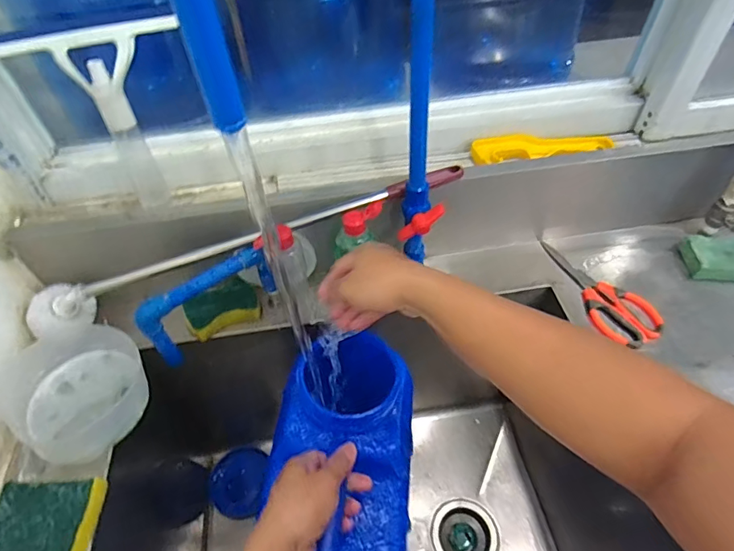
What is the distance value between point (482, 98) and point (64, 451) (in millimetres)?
707

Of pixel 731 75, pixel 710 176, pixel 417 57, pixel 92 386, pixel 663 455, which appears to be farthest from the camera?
pixel 731 75

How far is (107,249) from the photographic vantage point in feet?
1.949

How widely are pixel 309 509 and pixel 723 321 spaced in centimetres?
59.7

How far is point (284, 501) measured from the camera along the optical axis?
0.380 metres

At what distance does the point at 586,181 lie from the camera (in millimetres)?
750

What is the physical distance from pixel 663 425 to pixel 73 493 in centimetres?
53.9

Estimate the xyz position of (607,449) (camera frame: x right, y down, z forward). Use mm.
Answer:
(155, 113, 294)

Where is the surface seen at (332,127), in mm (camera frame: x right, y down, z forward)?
(-50, -214, 658)

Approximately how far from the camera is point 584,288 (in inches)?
26.00

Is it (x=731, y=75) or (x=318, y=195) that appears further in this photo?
(x=731, y=75)

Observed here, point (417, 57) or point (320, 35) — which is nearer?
point (417, 57)

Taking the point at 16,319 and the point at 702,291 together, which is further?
the point at 702,291

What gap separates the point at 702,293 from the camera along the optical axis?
0.656 m

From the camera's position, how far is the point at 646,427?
0.277m

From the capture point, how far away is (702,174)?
64.3 cm

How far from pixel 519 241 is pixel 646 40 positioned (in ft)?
1.100

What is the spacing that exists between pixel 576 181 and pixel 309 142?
0.446 meters

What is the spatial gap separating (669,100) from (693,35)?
87 millimetres

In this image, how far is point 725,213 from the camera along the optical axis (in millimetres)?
653

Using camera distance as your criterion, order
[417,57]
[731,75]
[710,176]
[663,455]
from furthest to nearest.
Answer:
[731,75], [710,176], [417,57], [663,455]

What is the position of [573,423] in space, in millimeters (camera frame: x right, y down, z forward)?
(140, 100, 308)

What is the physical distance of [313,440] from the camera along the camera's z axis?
19.99 inches
